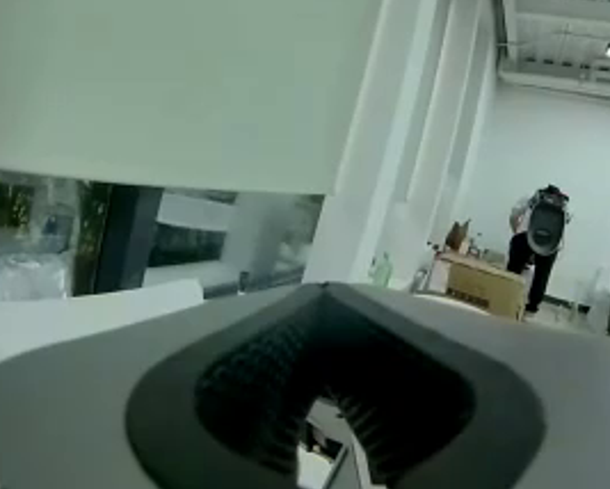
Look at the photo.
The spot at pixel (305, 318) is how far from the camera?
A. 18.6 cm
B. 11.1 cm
B
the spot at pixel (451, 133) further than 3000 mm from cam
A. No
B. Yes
A
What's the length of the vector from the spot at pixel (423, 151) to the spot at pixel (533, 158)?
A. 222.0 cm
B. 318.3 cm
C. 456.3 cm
A
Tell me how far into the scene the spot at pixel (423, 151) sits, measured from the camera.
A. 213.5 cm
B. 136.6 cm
A
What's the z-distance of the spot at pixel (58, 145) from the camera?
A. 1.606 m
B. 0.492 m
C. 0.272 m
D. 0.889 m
B
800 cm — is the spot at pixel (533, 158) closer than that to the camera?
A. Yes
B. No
A
